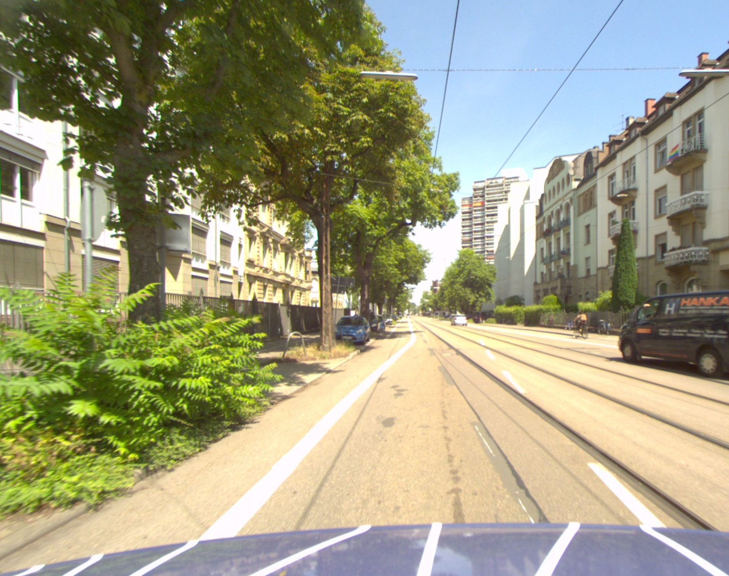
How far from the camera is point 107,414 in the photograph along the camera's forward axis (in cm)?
448

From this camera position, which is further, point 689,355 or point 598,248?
point 598,248

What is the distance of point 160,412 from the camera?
4860 millimetres

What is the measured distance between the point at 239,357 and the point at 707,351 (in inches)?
372

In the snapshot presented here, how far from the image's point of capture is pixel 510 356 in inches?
455

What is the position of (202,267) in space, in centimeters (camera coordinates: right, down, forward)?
(-993, -116, 2858)

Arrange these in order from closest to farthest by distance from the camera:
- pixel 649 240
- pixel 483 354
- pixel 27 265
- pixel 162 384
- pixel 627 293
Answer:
pixel 162 384 → pixel 483 354 → pixel 27 265 → pixel 627 293 → pixel 649 240

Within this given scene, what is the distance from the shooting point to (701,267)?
72.2 ft

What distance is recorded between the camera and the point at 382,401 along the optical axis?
303 inches

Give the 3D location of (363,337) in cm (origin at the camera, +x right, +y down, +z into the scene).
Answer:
(11, 251, 2058)

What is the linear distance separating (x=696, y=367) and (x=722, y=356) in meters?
1.68

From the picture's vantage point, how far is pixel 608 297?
25.3m

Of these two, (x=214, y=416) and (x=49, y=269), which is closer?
(x=214, y=416)

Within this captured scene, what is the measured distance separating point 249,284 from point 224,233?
5534mm

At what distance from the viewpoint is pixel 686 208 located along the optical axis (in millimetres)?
23665

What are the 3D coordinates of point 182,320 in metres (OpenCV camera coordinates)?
(-2.65, 0.52, 6.74)

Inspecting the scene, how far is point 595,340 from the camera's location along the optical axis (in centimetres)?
1627

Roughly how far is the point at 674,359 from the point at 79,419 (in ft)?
41.8

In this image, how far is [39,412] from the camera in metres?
4.58

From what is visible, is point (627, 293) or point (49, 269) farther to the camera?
point (627, 293)

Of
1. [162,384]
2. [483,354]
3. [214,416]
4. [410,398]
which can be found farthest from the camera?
[483,354]

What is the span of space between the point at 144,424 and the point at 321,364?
8.75 meters

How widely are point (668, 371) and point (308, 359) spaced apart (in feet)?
34.2
